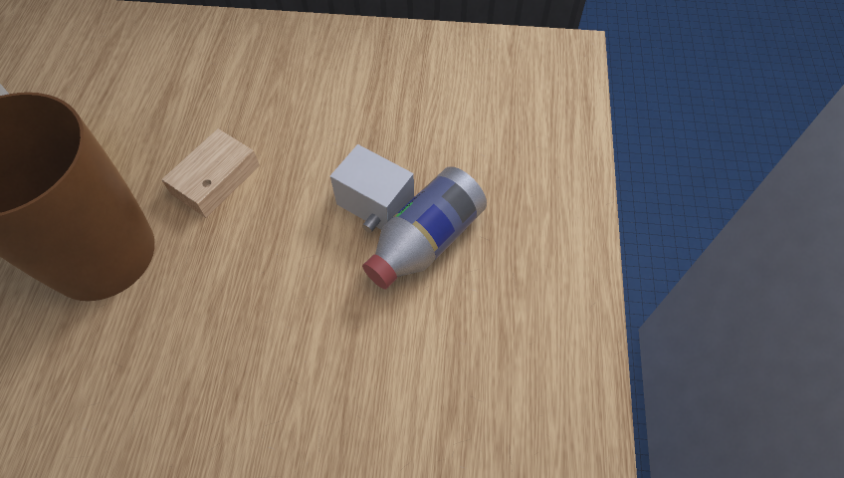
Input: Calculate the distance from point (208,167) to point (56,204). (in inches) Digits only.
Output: 7
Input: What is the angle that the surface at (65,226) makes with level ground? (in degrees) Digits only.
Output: 89
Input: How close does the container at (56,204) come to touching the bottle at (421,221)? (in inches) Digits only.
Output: 8
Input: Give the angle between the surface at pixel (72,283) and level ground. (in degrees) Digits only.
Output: 85
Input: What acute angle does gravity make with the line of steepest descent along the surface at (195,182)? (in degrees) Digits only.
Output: 90
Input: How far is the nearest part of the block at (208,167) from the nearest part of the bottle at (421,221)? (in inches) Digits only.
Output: 6
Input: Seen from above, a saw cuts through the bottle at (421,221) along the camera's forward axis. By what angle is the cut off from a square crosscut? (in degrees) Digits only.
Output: 48
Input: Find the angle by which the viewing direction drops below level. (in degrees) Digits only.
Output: 61
